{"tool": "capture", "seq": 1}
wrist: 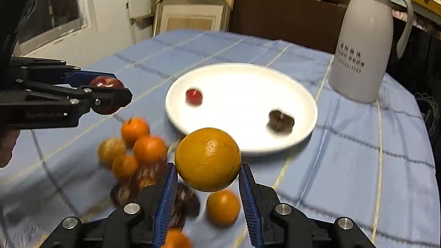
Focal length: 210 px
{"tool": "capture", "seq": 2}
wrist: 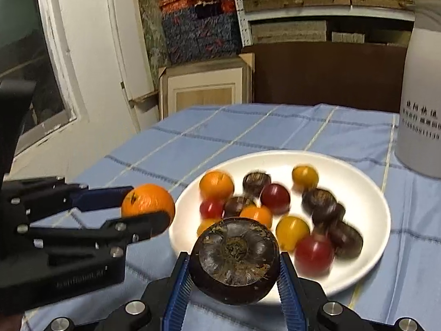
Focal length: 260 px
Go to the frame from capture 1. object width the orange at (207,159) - 3.5 cm
